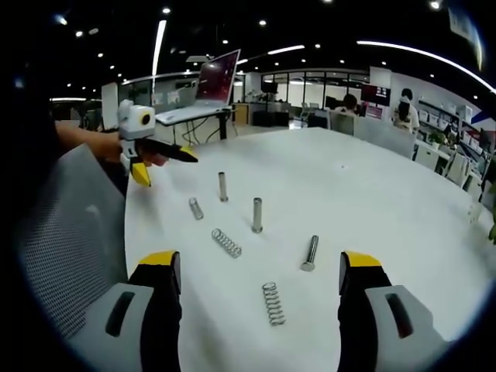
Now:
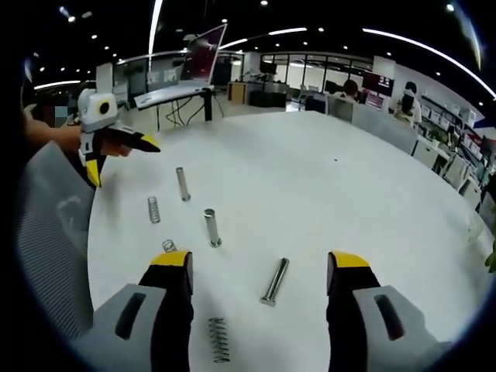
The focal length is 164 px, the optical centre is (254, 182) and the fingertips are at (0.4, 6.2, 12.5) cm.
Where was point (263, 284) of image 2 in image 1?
[301, 255]
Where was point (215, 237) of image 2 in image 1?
[258, 224]
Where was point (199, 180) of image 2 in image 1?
[232, 185]
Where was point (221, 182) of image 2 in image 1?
[251, 186]
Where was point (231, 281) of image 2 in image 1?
[274, 256]
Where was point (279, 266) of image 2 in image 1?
[312, 241]
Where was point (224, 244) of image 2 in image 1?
[264, 231]
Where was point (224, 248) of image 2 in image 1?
[265, 233]
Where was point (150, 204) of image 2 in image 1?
[192, 205]
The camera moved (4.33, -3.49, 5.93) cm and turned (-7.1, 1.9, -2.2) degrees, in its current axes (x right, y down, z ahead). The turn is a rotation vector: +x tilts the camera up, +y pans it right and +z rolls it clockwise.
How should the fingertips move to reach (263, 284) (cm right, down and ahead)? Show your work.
Same point in image 1: (301, 255)
Lens distortion: too large to triangulate
Depth by eye ≈ 15.5 cm
Right of the camera ≈ 1.0 cm
Down from the camera ≈ 11.3 cm
From the fingertips = (right, down, depth) - fingertips = (1.0, 11.3, 15.5) - (0.4, 6.2, 12.5) = (0.6, 5.1, 3.0) cm
Between the fingers? no
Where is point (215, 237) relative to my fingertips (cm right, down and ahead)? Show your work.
Same point in image 1: (258, 224)
Lens distortion: too large to triangulate
Depth by eye ≈ 18.5 cm
Right of the camera ≈ -4.7 cm
Down from the camera ≈ 6.6 cm
From the fingertips = (right, down, depth) - fingertips = (-4.7, 6.6, 18.5) - (0.4, 6.2, 12.5) = (-5.1, 0.4, 6.0) cm
Between the fingers? no
